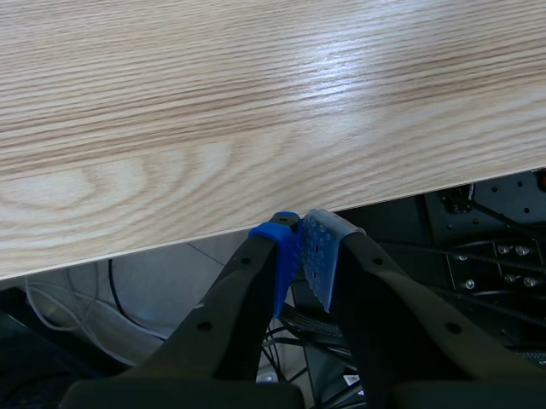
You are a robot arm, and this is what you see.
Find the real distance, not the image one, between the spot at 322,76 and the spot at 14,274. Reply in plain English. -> roughly 13.8 cm
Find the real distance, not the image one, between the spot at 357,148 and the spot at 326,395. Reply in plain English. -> roughly 30.7 cm
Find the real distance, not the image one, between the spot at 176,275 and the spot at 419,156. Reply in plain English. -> roughly 79.7 cm
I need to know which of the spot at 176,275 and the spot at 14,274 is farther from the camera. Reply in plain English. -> The spot at 176,275 sits farther back.
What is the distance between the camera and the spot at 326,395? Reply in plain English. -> Roughly 34.8 cm.
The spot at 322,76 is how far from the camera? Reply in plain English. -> It's 13.4 cm away.
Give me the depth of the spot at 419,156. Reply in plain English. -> Close to 13.4 cm.
